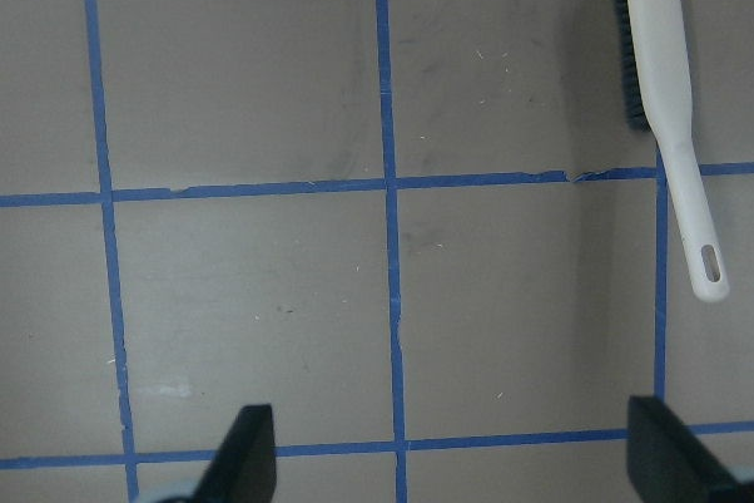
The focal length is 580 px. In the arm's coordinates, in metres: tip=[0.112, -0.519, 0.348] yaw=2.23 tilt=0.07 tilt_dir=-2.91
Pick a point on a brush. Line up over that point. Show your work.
Brush: at (664, 103)
Spot straight below the gripper: (409, 254)
Offset right in the picture ≈ 0.199 m
Offset up in the picture ≈ 0.121 m
Picture right, in the arm's axes = (cos(yaw), sin(yaw)) = (cos(2.23), sin(2.23)) = (-0.612, 0.790)
Picture up, in the arm's axes = (-sin(yaw), cos(yaw)) = (-0.790, -0.612)
Move = offset right × picture right + offset up × picture up = 0.199 × (-0.612, 0.790) + 0.121 × (-0.790, -0.612) = (-0.217, 0.083) m
Target = tip + move = (0.112, -0.519) + (-0.217, 0.083) = (-0.105, -0.436) m
Length of the move = √((-0.217)² + 0.083²) = 0.232 m
Lined up to begin with (within 0.02 m)? 0.232 ≥ 0.02, so no
